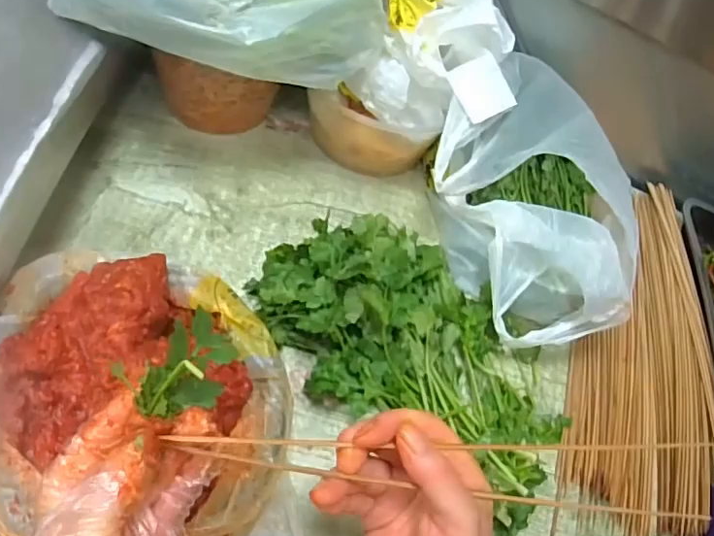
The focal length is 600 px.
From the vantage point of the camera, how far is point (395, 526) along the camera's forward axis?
31.5 centimetres

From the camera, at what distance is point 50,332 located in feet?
1.14

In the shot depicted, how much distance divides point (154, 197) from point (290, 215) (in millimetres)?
125

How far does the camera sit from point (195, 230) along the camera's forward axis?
1.666 ft

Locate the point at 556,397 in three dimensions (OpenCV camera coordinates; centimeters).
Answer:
(18.7, 10.9, 51.5)

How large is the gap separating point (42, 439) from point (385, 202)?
38.1cm

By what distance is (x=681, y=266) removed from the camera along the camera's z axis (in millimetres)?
622

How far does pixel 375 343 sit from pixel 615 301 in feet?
0.70

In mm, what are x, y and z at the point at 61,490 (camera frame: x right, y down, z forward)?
(-143, 109, 251)

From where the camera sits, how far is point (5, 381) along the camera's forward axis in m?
0.33

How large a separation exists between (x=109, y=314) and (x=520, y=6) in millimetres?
507

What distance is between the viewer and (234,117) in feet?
1.82

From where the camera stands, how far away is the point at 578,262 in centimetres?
47.4

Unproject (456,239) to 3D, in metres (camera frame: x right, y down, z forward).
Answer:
(0.093, -0.027, 0.548)

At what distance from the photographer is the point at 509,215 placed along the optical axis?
0.50 meters

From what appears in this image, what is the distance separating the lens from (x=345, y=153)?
57.2 centimetres
